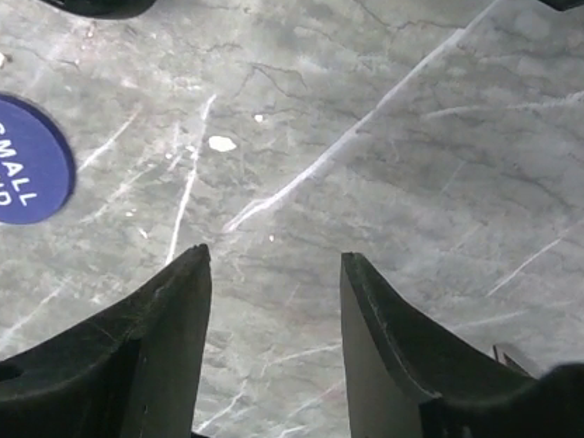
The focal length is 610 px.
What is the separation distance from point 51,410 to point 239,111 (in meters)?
0.14

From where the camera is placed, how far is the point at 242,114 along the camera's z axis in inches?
7.45

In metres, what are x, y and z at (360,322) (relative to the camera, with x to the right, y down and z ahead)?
(0.011, 0.016, 0.099)

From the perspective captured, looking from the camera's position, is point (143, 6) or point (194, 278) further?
point (143, 6)

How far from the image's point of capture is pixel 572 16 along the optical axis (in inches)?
6.45

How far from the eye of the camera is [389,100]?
18.2 cm

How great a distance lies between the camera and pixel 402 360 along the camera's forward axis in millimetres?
81

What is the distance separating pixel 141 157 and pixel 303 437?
0.457 ft

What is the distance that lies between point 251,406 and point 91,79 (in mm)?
146

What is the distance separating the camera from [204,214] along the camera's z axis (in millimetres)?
210

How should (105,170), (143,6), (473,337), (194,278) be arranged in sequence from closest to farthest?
(194,278) → (143,6) → (105,170) → (473,337)

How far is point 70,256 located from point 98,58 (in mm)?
78

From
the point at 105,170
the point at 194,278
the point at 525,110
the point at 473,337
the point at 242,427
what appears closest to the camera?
the point at 194,278

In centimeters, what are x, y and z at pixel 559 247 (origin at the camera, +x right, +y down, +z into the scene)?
(8.9, 0.9, 20.2)

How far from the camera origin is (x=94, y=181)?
0.682 ft

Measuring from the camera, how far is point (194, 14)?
174 mm

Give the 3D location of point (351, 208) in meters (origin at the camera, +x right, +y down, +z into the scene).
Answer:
(0.020, -0.004, 0.203)

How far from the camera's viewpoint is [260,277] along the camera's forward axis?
22.1 centimetres

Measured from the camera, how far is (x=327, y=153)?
19.3 cm

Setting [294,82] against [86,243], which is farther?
[86,243]

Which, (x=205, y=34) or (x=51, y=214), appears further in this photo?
(x=51, y=214)

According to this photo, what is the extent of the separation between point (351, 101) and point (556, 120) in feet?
0.20

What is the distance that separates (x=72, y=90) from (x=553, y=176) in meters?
0.15
